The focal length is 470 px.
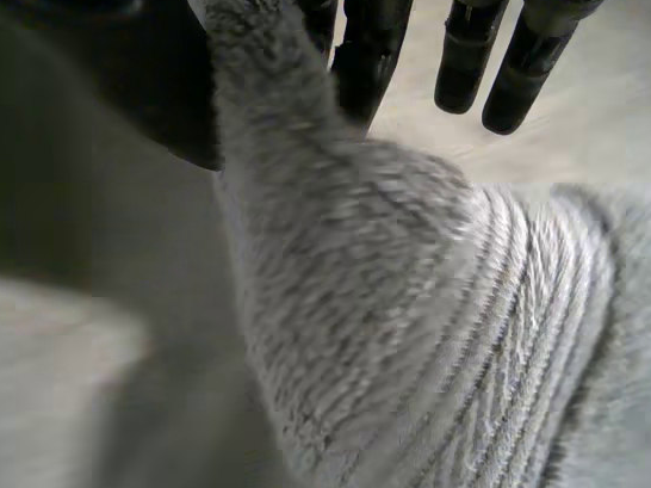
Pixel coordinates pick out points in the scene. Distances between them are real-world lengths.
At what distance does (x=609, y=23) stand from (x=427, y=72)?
19.94 inches

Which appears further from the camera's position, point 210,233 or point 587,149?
point 587,149

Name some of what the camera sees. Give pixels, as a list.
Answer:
- towel (416, 312)

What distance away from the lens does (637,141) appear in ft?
2.876

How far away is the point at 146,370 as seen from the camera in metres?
0.542

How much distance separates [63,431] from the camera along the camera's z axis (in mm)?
500

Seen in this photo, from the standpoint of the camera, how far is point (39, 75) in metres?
0.689

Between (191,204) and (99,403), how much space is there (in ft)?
0.895

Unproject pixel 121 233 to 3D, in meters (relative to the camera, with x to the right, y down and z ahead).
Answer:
(-0.267, -0.014, 0.607)

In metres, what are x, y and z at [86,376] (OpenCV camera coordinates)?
(-0.271, 0.150, 0.528)

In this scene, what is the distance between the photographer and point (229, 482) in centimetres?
50.9

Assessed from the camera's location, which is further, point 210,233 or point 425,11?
point 425,11

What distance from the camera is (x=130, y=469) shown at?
0.497 metres

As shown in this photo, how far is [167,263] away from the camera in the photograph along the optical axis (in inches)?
23.72

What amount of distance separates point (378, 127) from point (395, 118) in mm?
38

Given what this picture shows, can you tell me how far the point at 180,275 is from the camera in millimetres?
599

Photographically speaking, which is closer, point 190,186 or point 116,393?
point 116,393

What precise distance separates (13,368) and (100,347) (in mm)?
92
